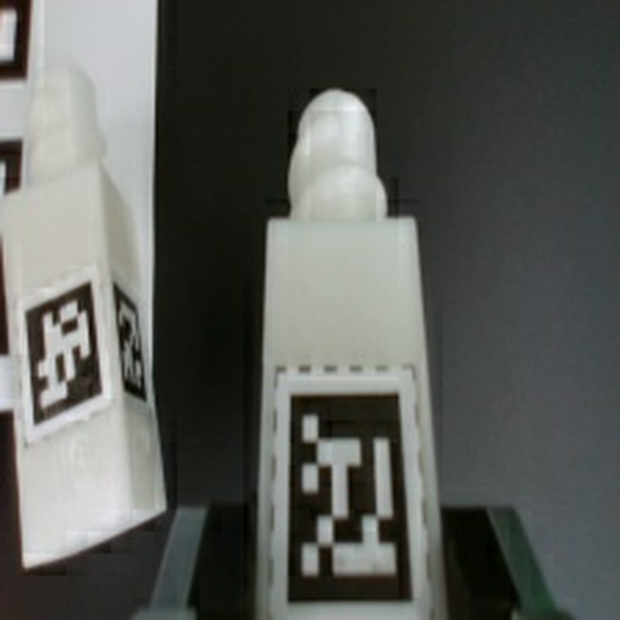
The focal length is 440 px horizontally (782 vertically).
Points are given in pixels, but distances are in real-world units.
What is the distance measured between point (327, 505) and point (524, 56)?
15.9 centimetres

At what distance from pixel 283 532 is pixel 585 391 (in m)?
0.139

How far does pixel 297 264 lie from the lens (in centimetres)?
8.5

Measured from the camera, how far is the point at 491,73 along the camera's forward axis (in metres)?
0.181

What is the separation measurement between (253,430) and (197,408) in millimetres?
20

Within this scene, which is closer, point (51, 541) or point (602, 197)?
point (51, 541)

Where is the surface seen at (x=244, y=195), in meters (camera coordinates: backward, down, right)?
(-0.169, -0.024, -0.027)

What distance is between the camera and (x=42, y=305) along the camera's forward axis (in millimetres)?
126

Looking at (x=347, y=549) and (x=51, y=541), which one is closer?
(x=347, y=549)

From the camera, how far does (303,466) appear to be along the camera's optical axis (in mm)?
75

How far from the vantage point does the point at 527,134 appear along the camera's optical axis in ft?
0.583

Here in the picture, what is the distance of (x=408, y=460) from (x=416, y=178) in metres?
0.109

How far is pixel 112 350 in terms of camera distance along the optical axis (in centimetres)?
12.6

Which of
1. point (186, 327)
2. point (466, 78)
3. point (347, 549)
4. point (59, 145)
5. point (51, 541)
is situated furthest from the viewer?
point (466, 78)

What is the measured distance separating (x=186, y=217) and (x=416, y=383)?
0.113 metres

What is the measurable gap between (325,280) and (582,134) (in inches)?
5.82

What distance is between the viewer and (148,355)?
154 millimetres

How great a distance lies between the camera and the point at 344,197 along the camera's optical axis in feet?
0.297

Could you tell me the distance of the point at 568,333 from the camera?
16.6 centimetres

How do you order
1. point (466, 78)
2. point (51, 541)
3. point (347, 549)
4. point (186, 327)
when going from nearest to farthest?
point (347, 549)
point (51, 541)
point (186, 327)
point (466, 78)

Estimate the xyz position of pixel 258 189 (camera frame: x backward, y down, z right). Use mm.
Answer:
(-170, -25, -22)

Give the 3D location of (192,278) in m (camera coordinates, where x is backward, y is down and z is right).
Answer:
(-0.163, -0.006, -0.046)

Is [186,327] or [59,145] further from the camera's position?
[186,327]
